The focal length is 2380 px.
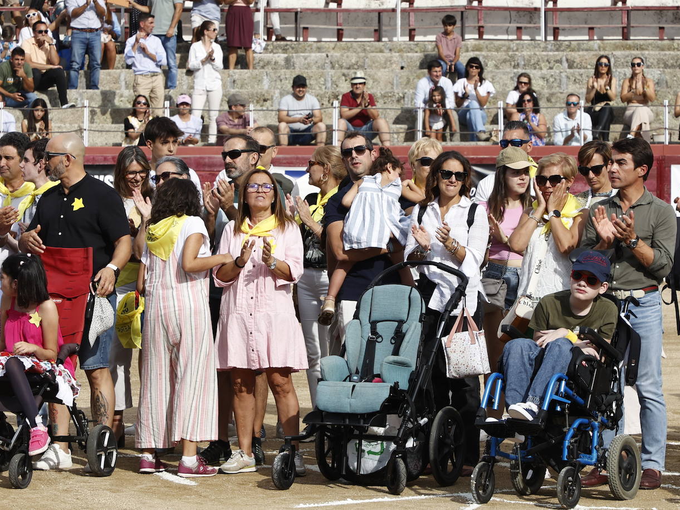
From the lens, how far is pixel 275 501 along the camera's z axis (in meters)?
13.6

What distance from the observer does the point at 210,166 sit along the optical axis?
3706 centimetres

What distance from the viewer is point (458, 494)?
46.1ft

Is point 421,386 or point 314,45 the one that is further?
point 314,45

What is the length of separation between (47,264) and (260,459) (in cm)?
199

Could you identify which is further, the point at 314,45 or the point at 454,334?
the point at 314,45

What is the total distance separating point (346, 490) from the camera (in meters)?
14.3

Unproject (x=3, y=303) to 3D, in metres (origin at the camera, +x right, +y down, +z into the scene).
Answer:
(-2.09, 0.30, 14.76)

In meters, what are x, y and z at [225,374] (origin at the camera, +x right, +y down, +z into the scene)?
(-0.78, 0.82, 16.34)

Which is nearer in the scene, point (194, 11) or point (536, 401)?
point (536, 401)

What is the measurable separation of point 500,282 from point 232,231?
1916mm

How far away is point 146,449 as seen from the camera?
49.7 ft

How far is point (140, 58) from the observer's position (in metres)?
40.1

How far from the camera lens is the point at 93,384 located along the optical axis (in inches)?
624

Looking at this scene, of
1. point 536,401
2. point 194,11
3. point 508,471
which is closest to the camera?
point 536,401

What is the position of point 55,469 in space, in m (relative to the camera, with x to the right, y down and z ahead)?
(-1.83, 1.38, 15.33)

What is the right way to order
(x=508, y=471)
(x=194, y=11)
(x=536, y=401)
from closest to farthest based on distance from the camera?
(x=536, y=401) → (x=508, y=471) → (x=194, y=11)

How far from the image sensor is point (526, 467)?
45.8 feet

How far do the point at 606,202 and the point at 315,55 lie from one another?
31.9 meters

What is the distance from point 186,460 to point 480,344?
2.09 metres

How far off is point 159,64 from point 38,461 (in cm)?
2598

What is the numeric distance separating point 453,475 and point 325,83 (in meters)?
29.8

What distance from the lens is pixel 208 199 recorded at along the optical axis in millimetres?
16374
